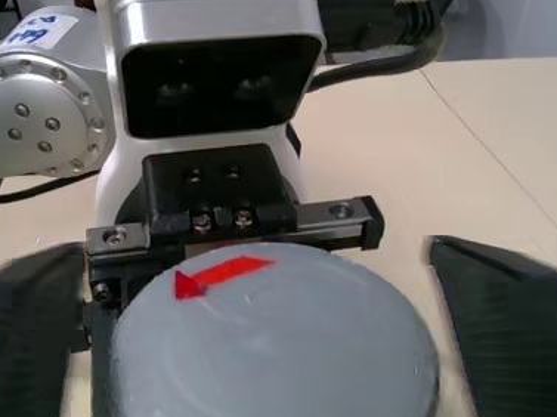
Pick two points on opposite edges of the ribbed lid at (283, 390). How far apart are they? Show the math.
Actual size ≈ 4.0 cm
Edge pixels: (113, 390), (436, 390)
Size in pixels = 436 − 113 = 323 px
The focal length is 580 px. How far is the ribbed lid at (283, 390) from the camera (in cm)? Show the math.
Distance from the camera = focal length × actual size / size in pixels = 580 × 4.0 / 323 = 7.2 cm
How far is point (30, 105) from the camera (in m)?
0.208
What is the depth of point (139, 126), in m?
0.136
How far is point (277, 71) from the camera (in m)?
0.120
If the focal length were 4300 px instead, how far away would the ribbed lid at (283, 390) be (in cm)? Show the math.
Distance from the camera = focal length × actual size / size in pixels = 4300 × 4.0 / 323 = 53.3 cm
